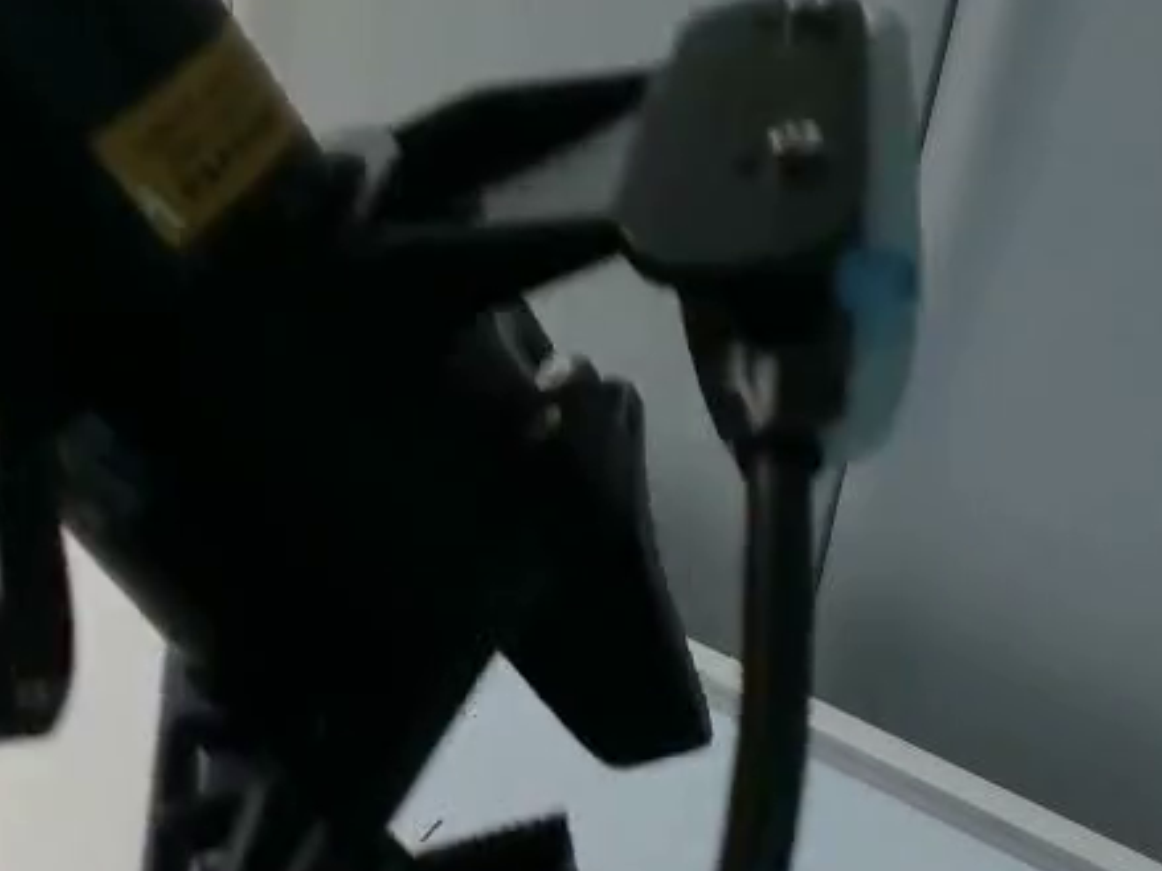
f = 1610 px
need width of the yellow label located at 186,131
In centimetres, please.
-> 1.5 cm
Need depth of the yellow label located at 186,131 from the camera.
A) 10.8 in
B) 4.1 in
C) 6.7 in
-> C) 6.7 in
